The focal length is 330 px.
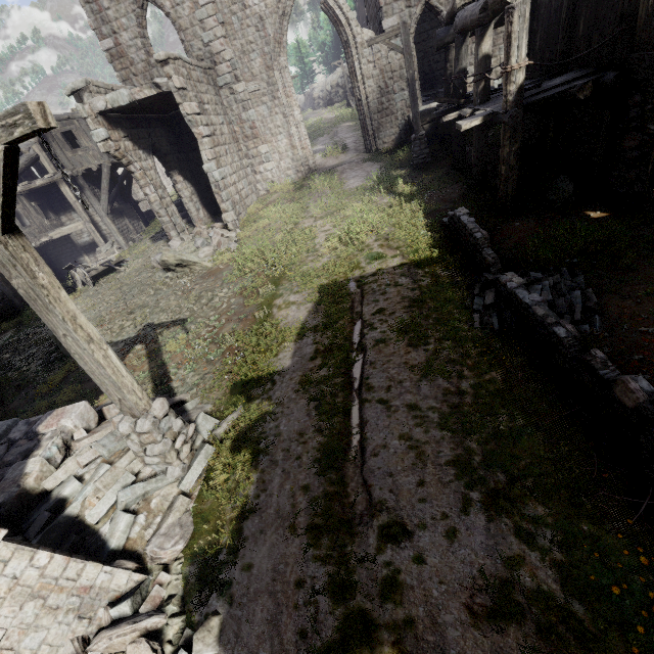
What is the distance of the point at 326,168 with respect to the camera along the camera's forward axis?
60.5 ft

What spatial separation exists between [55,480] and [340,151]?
20.5 metres

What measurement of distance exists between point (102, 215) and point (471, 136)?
22.9 metres

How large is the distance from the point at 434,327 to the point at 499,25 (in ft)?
41.4

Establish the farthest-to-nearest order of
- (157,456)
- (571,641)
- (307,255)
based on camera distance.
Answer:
1. (307,255)
2. (157,456)
3. (571,641)

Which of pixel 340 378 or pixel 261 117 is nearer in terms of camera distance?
pixel 340 378

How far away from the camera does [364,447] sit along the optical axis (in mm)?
4508

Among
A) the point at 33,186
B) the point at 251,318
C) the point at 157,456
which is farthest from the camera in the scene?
the point at 33,186

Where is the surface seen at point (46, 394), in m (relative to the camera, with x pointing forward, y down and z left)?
(8.72, 1.81, 7.48)

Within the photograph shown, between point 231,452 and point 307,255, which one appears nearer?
point 231,452

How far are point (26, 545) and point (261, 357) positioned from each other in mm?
4046

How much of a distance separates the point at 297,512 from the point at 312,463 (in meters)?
0.67

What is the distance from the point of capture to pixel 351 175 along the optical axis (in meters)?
15.9

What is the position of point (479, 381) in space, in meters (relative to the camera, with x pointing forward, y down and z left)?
(4.77, 0.80, -2.23)

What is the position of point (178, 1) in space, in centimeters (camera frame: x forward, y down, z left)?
(1474, -1467, 670)

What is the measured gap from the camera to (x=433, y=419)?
14.6ft

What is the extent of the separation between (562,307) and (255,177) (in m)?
17.4

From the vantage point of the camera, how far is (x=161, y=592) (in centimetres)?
376

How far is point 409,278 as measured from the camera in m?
7.42

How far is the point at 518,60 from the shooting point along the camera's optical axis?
6.79 m

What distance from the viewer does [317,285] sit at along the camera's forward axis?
323 inches

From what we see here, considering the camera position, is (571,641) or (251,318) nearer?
(571,641)

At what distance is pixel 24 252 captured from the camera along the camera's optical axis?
3549 mm
